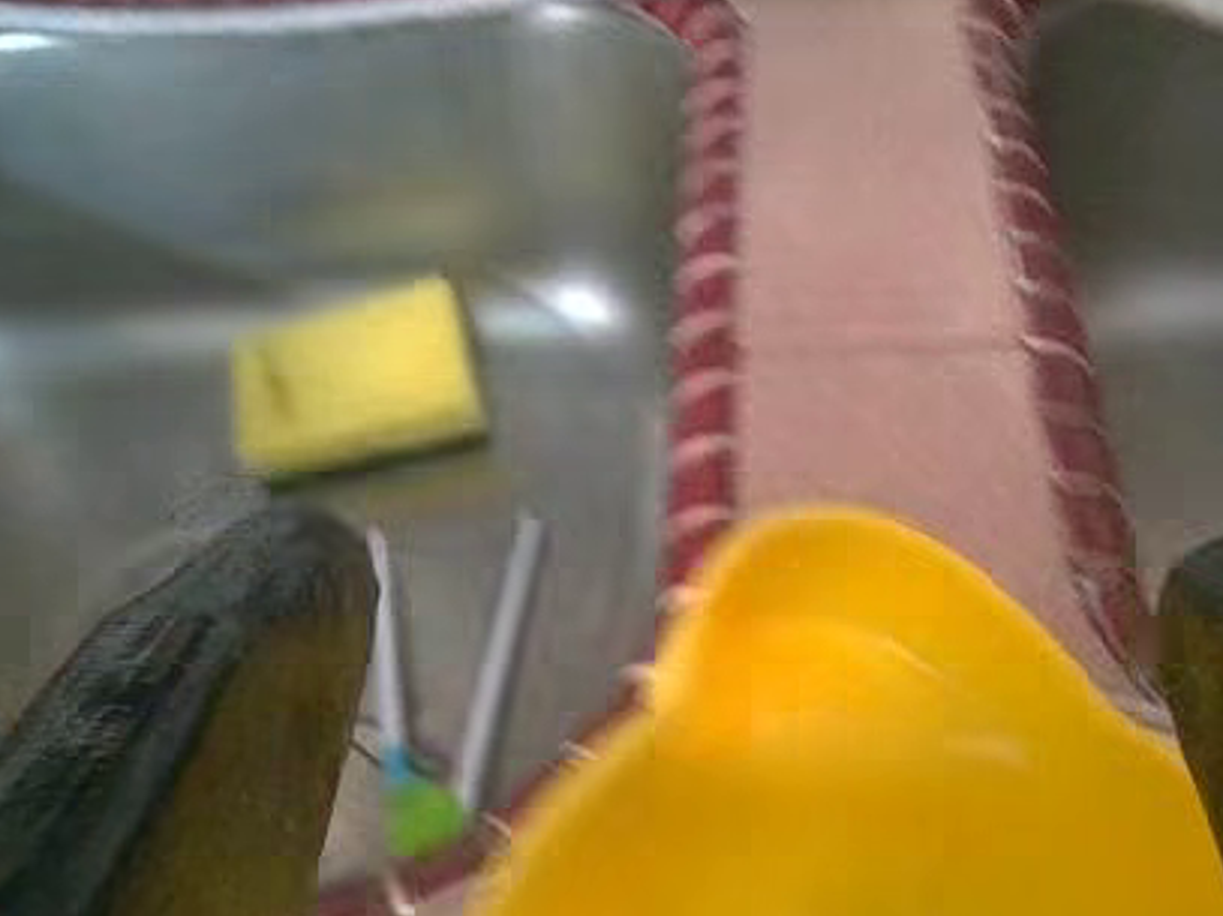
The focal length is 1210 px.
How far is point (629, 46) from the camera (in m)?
0.39
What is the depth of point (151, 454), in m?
0.50
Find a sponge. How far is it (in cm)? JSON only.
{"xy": [359, 382], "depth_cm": 47.4}
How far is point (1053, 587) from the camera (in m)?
0.22
